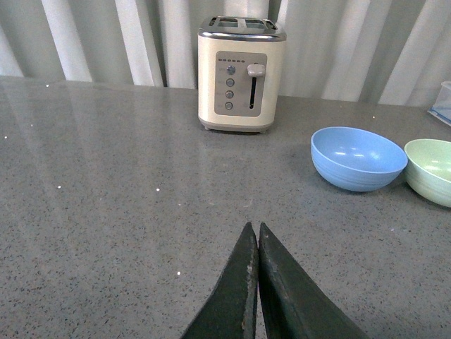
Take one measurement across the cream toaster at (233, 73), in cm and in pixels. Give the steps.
Real size ≈ 14.2 cm
Endpoints: (198, 71), (280, 76)
Size in the image = √((280 - 198)² + (76 - 71)²) = 82 px
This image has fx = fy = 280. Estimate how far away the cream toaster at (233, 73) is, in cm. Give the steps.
Depth = focal length · real size / size in the image = 280 · 14.2 / 82 = 48.5 cm
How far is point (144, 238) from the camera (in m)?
0.323
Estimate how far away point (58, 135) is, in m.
0.524
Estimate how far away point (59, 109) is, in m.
0.629
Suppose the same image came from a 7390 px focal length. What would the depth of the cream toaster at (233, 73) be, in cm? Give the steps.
Depth = focal length · real size / size in the image = 7390 · 14.2 / 82 = 1279.7 cm
